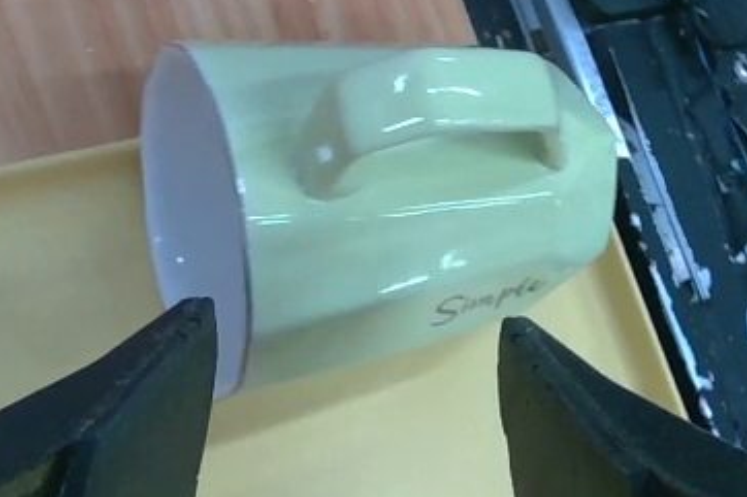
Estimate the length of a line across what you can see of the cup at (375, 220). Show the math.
Physical size ≈ 12.2 cm
Edges: (147, 220), (609, 220)
Size in the image = 609 - 147 = 462 px
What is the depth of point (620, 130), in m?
0.303
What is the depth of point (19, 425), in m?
0.086
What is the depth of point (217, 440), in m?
0.220
